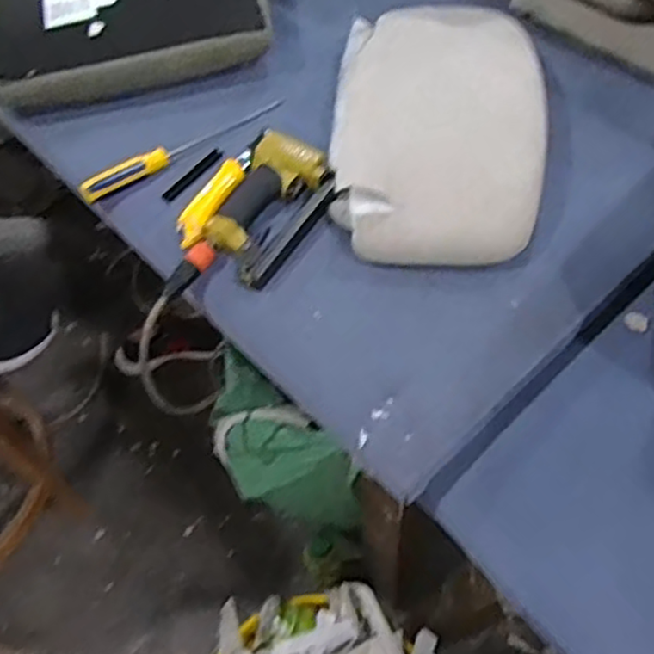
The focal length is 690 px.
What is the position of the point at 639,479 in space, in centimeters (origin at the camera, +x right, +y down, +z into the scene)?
(30.1, 14.7, 67.0)

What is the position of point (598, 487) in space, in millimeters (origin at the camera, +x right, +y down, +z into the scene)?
(261, 155, 671)

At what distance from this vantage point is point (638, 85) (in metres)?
0.911

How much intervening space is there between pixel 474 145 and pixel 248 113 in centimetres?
32.3

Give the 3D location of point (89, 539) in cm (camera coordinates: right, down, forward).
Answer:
(-47.8, 42.9, 138.2)

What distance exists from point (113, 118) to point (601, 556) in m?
0.805

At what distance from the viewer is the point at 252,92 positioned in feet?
3.081

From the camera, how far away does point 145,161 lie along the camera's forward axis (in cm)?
86.1

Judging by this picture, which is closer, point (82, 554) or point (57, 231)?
point (82, 554)

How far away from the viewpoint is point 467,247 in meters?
0.747

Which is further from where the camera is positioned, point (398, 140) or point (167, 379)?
point (167, 379)

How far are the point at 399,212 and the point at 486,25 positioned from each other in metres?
0.358

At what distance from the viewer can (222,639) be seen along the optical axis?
0.965m

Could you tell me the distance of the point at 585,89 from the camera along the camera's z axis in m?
0.916

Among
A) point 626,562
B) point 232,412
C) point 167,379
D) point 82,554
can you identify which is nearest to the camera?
point 626,562

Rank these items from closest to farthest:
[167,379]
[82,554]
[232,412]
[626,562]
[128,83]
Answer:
[626,562] → [128,83] → [232,412] → [82,554] → [167,379]

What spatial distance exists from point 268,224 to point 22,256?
48.6cm

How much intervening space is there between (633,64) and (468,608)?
77.1 cm

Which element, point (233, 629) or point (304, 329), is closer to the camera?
point (304, 329)

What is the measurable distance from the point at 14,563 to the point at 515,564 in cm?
107.3

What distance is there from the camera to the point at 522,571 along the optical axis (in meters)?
0.639

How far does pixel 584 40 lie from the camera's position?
951 millimetres

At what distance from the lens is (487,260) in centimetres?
74.9
